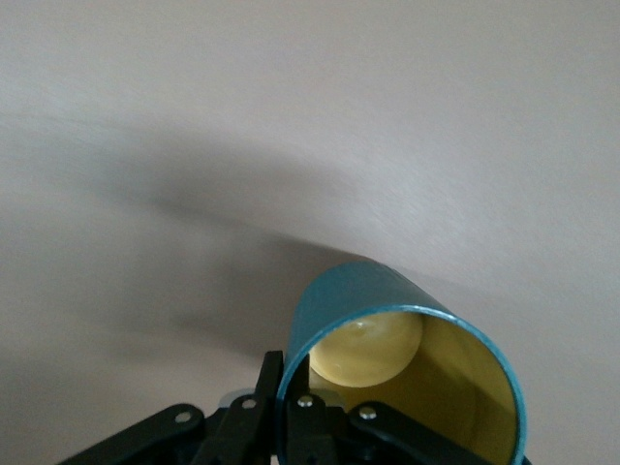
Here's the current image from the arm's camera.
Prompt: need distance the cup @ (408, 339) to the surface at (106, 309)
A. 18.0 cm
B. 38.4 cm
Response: A

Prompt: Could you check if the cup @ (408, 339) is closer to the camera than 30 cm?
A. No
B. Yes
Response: B

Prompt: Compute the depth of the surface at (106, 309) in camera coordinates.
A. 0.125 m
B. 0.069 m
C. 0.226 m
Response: C

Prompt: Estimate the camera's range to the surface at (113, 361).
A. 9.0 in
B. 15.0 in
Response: A

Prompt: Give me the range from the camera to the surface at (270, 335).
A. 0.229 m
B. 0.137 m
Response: A

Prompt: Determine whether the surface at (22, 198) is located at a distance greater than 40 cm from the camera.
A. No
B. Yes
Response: A

